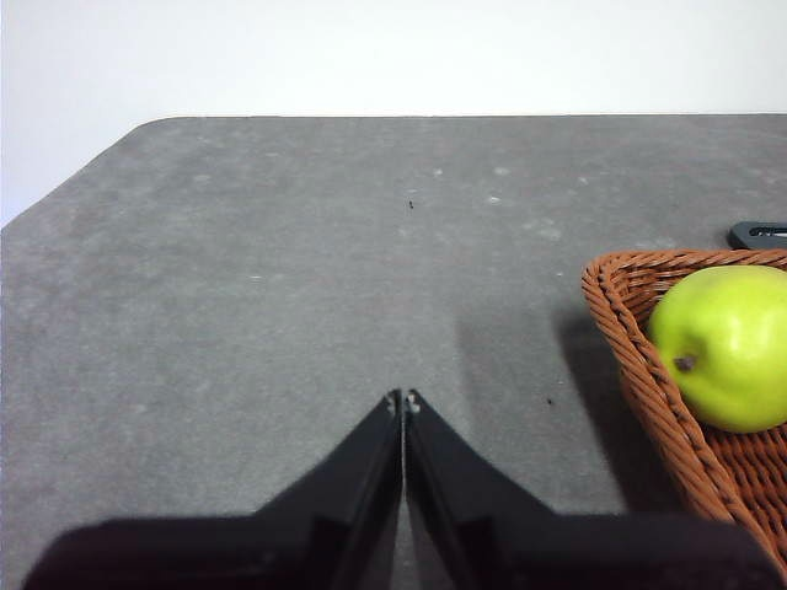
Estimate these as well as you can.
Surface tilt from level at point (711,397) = 86 degrees
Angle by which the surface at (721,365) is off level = 66 degrees
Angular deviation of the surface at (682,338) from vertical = 23 degrees
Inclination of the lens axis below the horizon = 34 degrees
